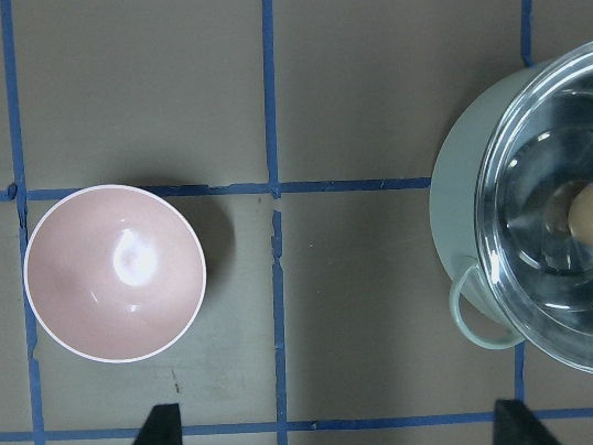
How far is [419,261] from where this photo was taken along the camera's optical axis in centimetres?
49.8

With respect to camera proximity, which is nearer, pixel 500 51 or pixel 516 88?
pixel 516 88

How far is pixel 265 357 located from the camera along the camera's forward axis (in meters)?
0.501

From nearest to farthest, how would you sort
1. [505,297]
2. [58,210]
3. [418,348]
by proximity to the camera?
1. [505,297]
2. [58,210]
3. [418,348]

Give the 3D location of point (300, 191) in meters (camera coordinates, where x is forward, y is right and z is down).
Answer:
(0.489, 0.004, -0.030)

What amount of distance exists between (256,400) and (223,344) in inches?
2.59

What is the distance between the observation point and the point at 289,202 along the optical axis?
489 mm

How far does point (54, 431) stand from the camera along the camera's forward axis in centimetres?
50.1

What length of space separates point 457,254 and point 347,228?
4.45 inches

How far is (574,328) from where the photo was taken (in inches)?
15.56

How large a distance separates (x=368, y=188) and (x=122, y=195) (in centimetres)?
22.5

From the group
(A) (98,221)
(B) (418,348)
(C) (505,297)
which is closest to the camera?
(C) (505,297)

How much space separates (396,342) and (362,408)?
75 millimetres

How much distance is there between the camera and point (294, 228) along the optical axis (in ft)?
1.612

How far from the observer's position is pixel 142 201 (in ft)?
1.460

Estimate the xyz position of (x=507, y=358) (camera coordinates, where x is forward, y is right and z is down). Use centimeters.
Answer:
(50.8, 21.1, 13.6)

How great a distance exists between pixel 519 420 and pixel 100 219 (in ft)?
1.378

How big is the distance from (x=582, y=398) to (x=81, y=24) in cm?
60.8

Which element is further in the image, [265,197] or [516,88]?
[265,197]

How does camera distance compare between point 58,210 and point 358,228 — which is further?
point 358,228

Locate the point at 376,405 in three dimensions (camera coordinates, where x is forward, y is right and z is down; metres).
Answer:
(0.508, 0.080, 0.184)

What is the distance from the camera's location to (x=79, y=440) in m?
0.502

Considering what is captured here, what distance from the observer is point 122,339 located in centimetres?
45.2
